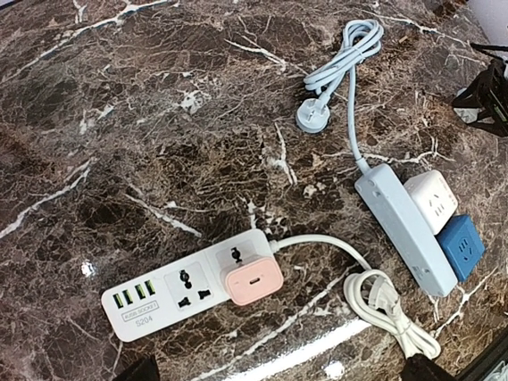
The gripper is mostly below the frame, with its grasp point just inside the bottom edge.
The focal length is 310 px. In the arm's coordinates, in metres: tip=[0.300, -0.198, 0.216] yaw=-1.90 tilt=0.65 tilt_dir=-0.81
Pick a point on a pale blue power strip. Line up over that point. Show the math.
Pale blue power strip: pixel (379, 187)
Where the gripper would land: (217, 307)
Offset right in the picture ≈ 0.157 m
Offset up in the picture ≈ 0.112 m
Picture right, in the arm's axes = (cos(yaw), sin(yaw)) = (cos(-1.90), sin(-1.90)) = (-0.323, -0.946)
Picture up, in the arm's axes = (-sin(yaw), cos(yaw)) = (0.946, -0.323)
Move = offset right · picture right + offset up · picture up = 0.157 · (-0.323, -0.946) + 0.112 · (0.946, -0.323) = (0.055, -0.185) m
Goal = tip + move = (0.300, -0.198) + (0.055, -0.185) = (0.355, -0.383) m
Distance to move = √(0.055² + (-0.185)²) = 0.193 m
Lined up already (within 0.02 m)? 0.193 ≥ 0.02, so no
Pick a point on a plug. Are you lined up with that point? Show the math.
Plug: pixel (429, 191)
Where the gripper would land: (217, 307)
Offset right in the picture ≈ 0.222 m
Offset up in the picture ≈ 0.111 m
Picture right, in the arm's axes = (cos(yaw), sin(yaw)) = (cos(-1.90), sin(-1.90)) = (-0.323, -0.946)
Picture up, in the arm's axes = (-sin(yaw), cos(yaw)) = (0.946, -0.323)
Move = offset right · picture right + offset up · picture up = 0.222 · (-0.323, -0.946) + 0.111 · (0.946, -0.323) = (0.033, -0.246) m
Goal = tip + move = (0.300, -0.198) + (0.033, -0.246) = (0.333, -0.444) m
Distance to move = √(0.033² + (-0.246)²) = 0.248 m
Lined up (within 0.02 m)? 0.248 ≥ 0.02, so no
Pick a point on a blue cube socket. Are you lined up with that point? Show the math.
Blue cube socket: pixel (459, 240)
Where the gripper would land: (217, 307)
Offset right in the picture ≈ 0.266 m
Offset up in the picture ≈ 0.055 m
Picture right, in the arm's axes = (cos(yaw), sin(yaw)) = (cos(-1.90), sin(-1.90)) = (-0.323, -0.946)
Picture up, in the arm's axes = (-sin(yaw), cos(yaw)) = (0.946, -0.323)
Move = offset right · picture right + offset up · picture up = 0.266 · (-0.323, -0.946) + 0.055 · (0.946, -0.323) = (-0.034, -0.269) m
Goal = tip + move = (0.300, -0.198) + (-0.034, -0.269) = (0.266, -0.467) m
Distance to move = √((-0.034)² + (-0.269)²) = 0.271 m
Lined up (within 0.02 m)? 0.271 ≥ 0.02, so no
